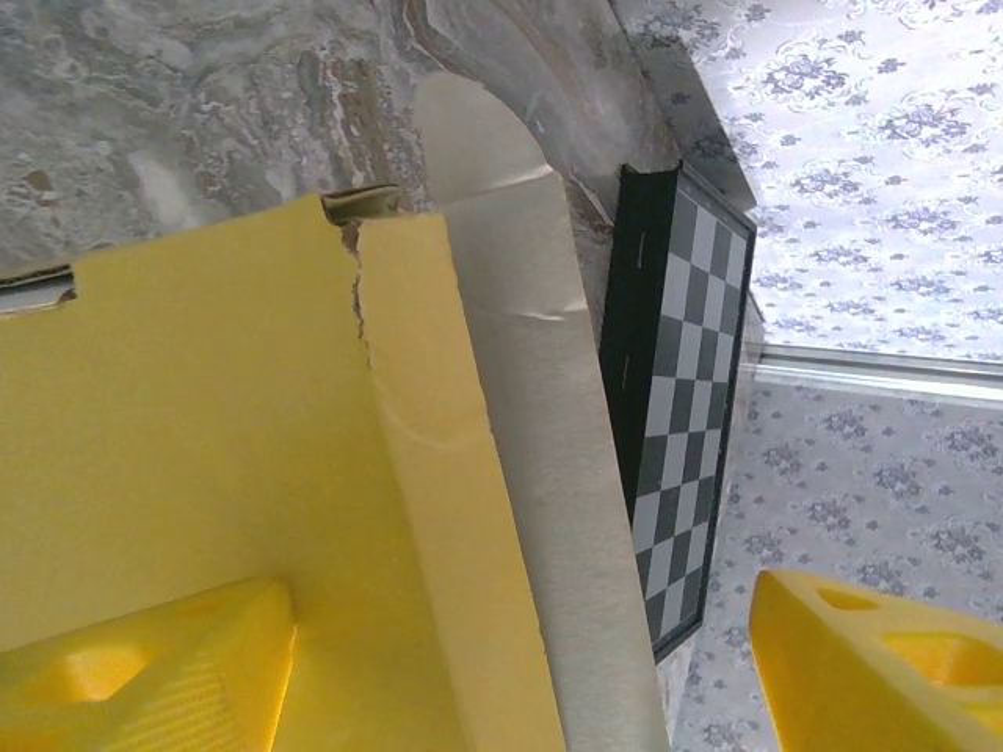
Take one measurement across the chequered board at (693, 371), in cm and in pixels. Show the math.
True size ≈ 32.9 cm
Edge pixels: (657, 643), (715, 207)
Size in pixels = √((715 - 657)² + (643 - 207)²) = 440 px
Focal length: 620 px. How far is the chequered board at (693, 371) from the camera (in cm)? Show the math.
Distance from the camera = focal length · true size / size in pixels = 620 · 32.9 / 440 = 46.4 cm
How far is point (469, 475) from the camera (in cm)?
10.0
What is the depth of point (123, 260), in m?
0.09
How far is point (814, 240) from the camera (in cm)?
56.2
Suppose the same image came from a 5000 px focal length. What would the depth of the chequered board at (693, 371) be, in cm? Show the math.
Distance from the camera = focal length · true size / size in pixels = 5000 · 32.9 / 440 = 373.9 cm
